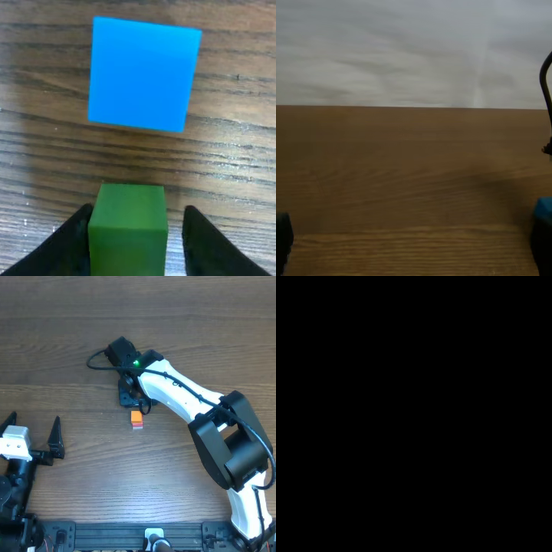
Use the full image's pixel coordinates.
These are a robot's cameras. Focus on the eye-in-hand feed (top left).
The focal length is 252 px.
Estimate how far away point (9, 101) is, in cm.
9.4
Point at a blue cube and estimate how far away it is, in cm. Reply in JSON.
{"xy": [144, 74], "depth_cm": 6.2}
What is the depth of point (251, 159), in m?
0.098
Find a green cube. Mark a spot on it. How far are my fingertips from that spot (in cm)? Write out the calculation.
Where the fingertips would meet: pixel (138, 217), depth ≈ 9.9 cm
Green cube: pixel (126, 229), depth ≈ 7.9 cm
Forward = object depth - fingertip depth = 7.9 - 9.9 = -2.0 cm
Right of the fingertips ≈ -0.4 cm
Down from the fingertips ≈ -0.3 cm
Straight-line distance = √(forward² + right² + down²) = √((-2.0)² + (-0.4)² + (-0.3)²) = 2.1 cm
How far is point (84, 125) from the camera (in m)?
0.095
